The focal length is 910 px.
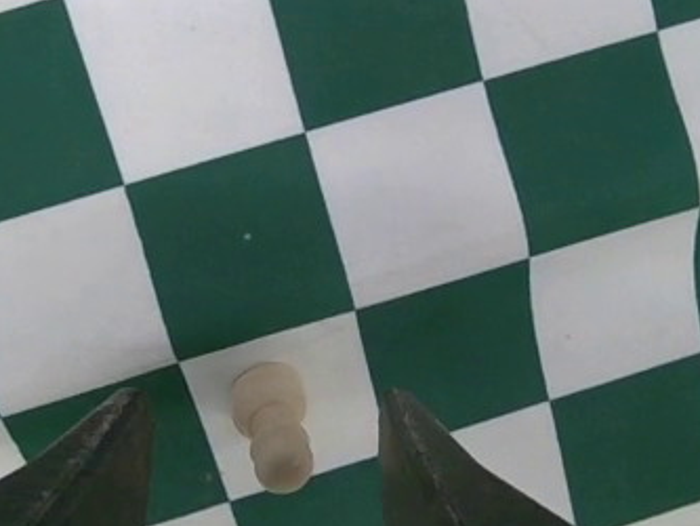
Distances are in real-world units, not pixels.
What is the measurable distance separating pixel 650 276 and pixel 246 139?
0.091m

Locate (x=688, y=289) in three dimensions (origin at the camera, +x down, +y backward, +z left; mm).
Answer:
(6, -202, -73)

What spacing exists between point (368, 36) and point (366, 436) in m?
0.083

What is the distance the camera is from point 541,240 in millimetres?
188

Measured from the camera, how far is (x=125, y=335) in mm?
180

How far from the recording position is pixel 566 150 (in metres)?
0.187

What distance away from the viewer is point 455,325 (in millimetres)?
193

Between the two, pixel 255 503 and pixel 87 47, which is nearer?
pixel 87 47

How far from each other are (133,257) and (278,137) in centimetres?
3.7

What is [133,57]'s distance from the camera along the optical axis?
172mm

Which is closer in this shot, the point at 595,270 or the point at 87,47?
the point at 87,47

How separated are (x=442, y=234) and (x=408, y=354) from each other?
2.7 cm

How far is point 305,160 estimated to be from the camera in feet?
0.593

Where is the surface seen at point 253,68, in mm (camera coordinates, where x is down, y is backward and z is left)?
(-37, -176, 19)

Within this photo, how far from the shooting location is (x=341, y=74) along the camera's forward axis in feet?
0.587

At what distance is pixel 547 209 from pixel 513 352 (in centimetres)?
3.2

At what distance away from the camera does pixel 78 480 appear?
99 millimetres

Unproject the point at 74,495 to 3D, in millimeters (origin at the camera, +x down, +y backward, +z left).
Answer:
(25, -95, 30)

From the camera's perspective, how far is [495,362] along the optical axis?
0.198 metres

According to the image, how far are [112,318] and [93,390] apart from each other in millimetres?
15
